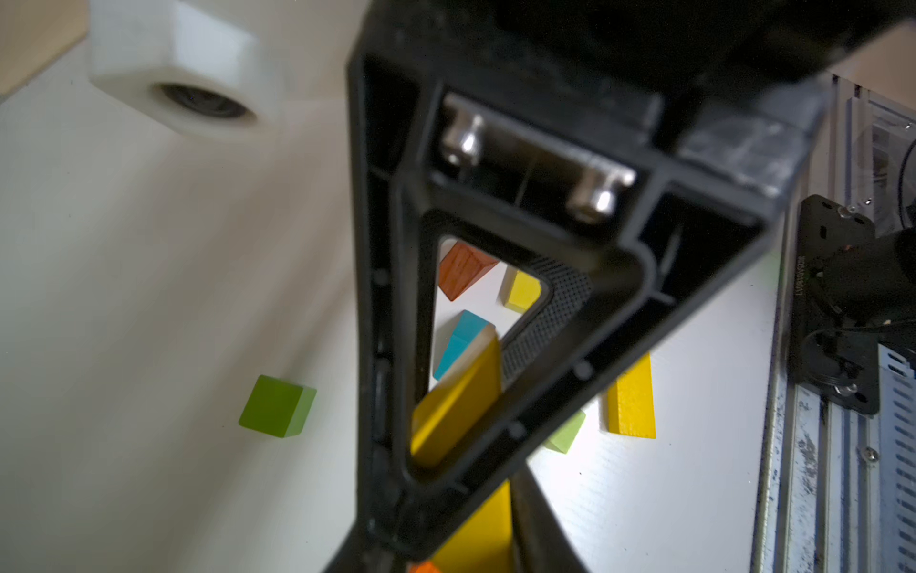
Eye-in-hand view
Does the green wooden cube @ (278, 407) lie left or right of the jaws?
Answer:
The answer is left.
you're the gripper. is the small yellow block @ (631, 410) less than 9 centimeters from your fingertips?
Answer:
No
How far does the camera sit from the green wooden cube @ (278, 407)?
Answer:
Depth: 20.4 centimeters.
